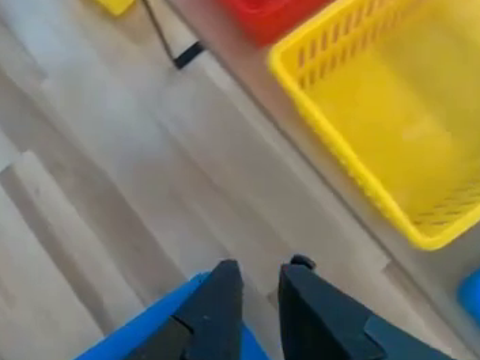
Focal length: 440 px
Name the horizontal side of the gripper, as seen in the picture, where the yellow basket at (467, 65) is.
Answer:
right
To move away from the yellow basket at (467, 65), should the gripper go up or down in the image?
Answer:
down
